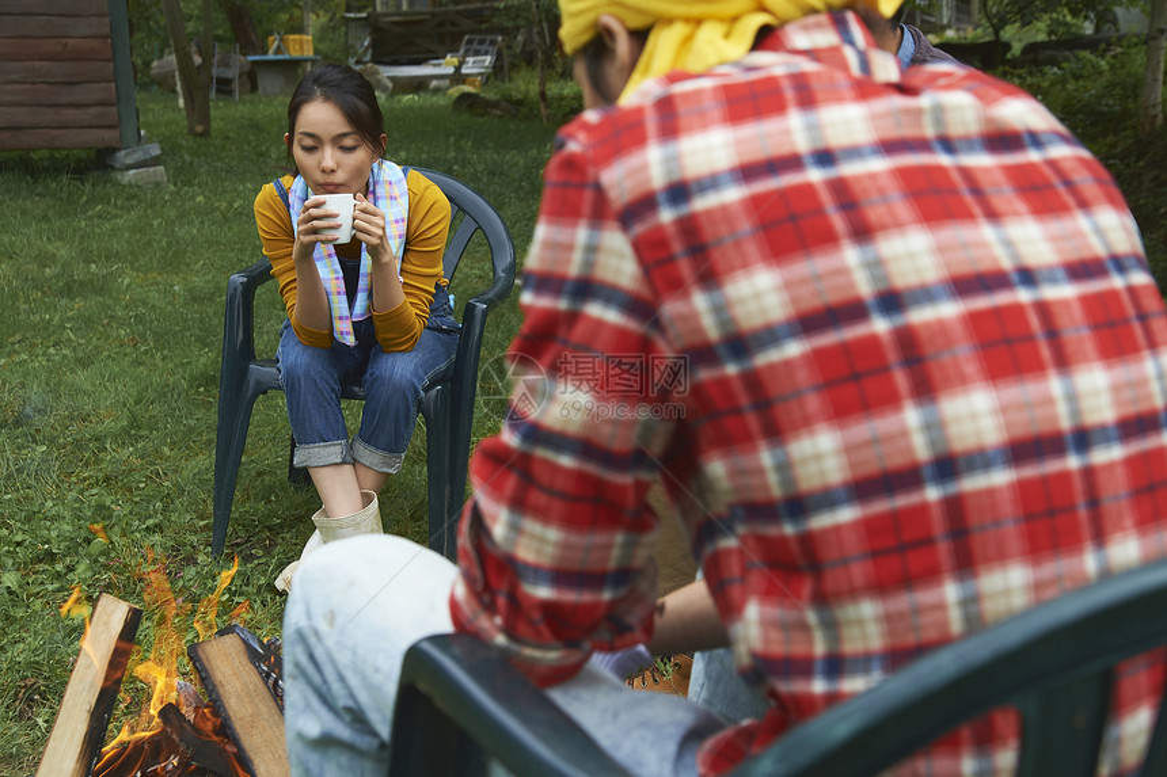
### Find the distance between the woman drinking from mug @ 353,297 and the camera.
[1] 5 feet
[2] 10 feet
[2] 10 feet

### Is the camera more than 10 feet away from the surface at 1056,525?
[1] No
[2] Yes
[1] No

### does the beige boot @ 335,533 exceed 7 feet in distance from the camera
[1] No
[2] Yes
[2] Yes

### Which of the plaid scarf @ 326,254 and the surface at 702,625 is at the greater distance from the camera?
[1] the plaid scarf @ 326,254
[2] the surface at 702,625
[1] the plaid scarf @ 326,254

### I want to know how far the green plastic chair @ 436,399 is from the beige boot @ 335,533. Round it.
1 foot

